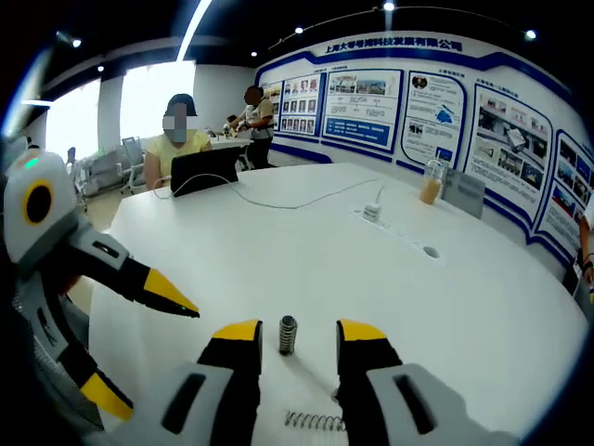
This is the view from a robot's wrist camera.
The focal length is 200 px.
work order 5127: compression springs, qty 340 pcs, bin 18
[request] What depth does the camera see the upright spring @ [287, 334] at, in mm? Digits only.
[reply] 145
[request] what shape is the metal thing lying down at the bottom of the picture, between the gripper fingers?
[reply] it's a stretched-out coil, like a helix.
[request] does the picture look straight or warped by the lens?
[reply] it's warped, with a strong fisheye curve and dark corners.
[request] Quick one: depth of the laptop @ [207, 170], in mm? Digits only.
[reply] 527
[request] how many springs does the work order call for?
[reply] 340 pcs
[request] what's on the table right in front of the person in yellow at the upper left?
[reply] it looks like a dark laptop or tablet with its screen up.
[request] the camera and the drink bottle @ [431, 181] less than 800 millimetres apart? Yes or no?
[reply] yes
